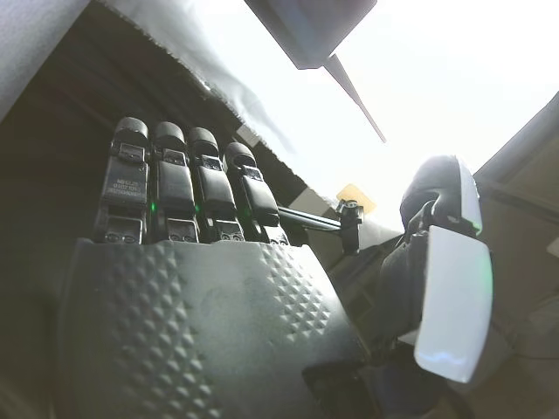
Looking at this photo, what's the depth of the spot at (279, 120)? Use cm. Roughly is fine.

60 cm.

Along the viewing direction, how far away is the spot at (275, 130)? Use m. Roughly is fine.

0.61 m.

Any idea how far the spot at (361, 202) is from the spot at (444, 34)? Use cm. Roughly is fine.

40 cm.

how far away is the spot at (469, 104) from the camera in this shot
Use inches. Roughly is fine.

27 in.

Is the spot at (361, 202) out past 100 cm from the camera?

Nope.

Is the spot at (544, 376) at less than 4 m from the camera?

Yep.

